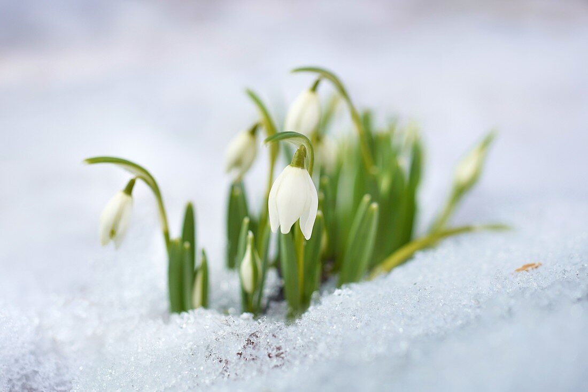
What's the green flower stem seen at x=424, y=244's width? That'd be about 0.4 centimeters.
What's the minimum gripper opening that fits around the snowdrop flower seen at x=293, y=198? 1.3 centimeters
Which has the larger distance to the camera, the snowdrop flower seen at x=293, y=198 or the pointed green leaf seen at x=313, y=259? The farther one is the pointed green leaf.
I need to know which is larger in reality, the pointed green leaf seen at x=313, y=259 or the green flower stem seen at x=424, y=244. The green flower stem, at its longest.
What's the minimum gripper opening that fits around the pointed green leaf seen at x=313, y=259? Around 0.5 centimeters across.
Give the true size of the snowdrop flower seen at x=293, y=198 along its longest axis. I'd put the snowdrop flower seen at x=293, y=198 at 2.3 centimeters.
